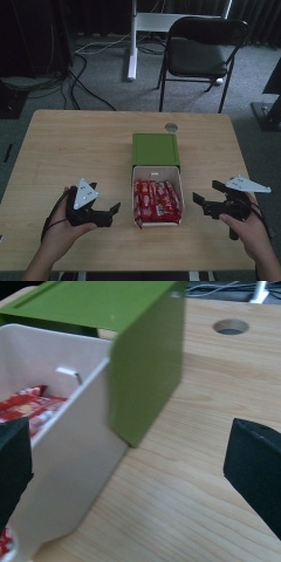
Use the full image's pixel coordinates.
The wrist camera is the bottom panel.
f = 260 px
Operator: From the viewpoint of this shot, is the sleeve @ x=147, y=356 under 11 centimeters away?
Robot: no
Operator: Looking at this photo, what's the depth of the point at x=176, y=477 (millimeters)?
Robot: 237 millimeters
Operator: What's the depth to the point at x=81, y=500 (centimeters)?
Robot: 20.0 centimeters
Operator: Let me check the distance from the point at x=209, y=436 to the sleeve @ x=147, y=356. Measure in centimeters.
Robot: 10.6 centimeters
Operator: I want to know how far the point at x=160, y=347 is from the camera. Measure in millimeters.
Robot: 233 millimeters
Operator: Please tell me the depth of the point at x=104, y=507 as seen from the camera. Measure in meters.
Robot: 0.219 meters
